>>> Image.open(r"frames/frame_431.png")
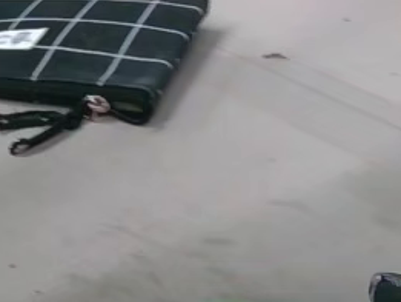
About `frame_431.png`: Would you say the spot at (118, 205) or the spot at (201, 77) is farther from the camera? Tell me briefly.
The spot at (201, 77) lies farther out.
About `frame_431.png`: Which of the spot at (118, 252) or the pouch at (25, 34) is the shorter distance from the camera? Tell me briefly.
The spot at (118, 252), I think.
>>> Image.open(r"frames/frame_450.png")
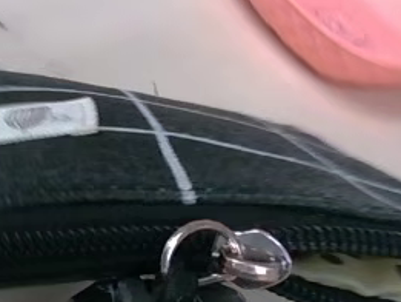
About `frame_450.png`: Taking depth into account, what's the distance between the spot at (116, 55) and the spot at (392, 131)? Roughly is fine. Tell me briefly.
approx 5 inches
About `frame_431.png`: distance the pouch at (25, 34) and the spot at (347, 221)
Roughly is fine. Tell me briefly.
About 8 inches apart.
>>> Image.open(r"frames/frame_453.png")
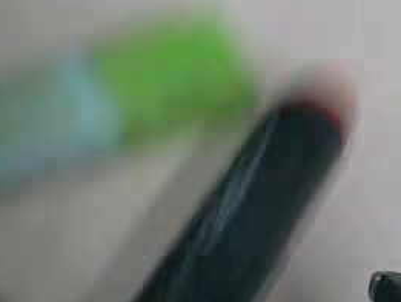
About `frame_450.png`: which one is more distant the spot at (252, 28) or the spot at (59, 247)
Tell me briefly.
the spot at (252, 28)
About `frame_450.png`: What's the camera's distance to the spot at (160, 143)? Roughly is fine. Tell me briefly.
It's roughly 4 inches from the lens.
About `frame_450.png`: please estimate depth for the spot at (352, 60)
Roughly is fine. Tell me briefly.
It's roughly 11 inches from the lens.
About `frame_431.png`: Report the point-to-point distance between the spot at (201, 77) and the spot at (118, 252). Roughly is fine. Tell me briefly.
About 6 inches.
